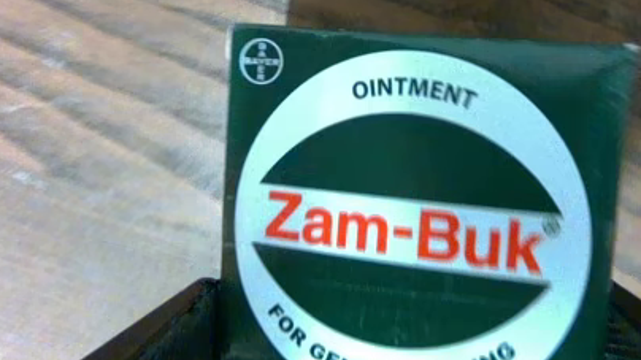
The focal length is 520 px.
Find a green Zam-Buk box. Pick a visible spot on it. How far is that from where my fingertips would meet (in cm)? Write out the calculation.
Where the fingertips would meet: pixel (386, 303), depth ≈ 9.5 cm
Green Zam-Buk box: pixel (424, 159), depth ≈ 7.7 cm
Ahead = object depth - fingertip depth = 7.7 - 9.5 = -1.8 cm
Right of the fingertips ≈ 0.6 cm
Down from the fingertips ≈ -2.8 cm
Distance = √(ahead² + right² + down²) = √((-1.8)² + 0.6² + (-2.8)²) = 3.4 cm
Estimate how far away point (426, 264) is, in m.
0.08
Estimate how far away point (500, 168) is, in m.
0.07
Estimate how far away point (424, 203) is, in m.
0.08
